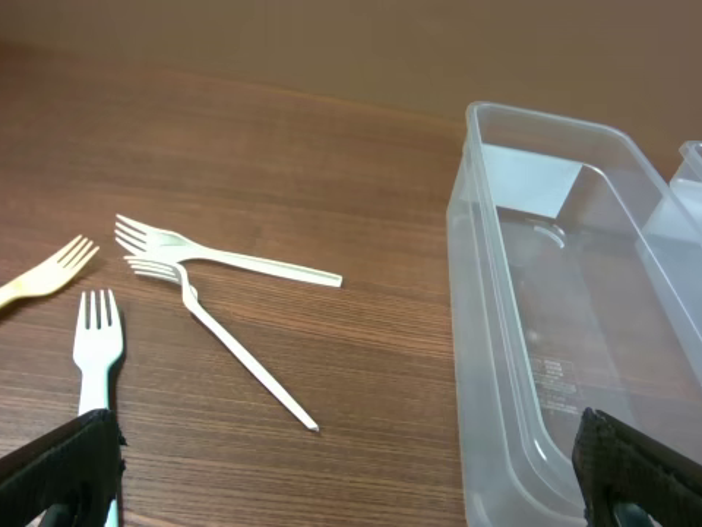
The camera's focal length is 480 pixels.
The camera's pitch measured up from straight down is 49°.
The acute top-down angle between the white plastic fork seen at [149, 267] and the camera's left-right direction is 34°.
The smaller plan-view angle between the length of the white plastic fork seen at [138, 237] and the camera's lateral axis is 13°.
